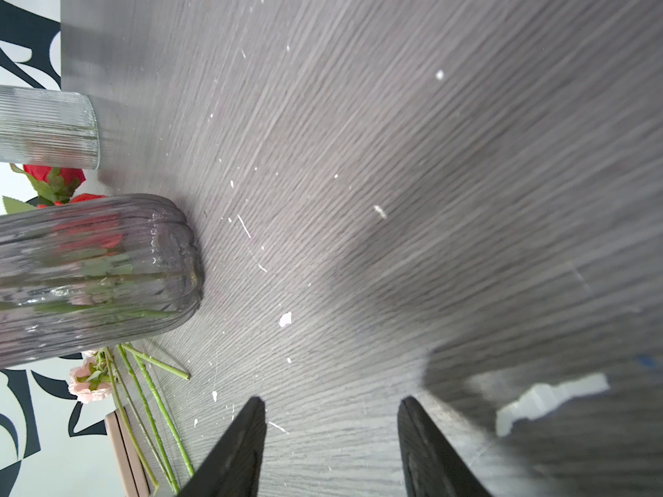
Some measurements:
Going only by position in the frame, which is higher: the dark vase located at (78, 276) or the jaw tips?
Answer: The dark vase located at (78, 276)
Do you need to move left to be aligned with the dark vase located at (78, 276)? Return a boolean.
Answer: True
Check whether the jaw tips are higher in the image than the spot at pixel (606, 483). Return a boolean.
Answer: True
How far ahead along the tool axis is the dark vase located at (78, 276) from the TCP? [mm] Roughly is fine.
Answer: 79 millimetres
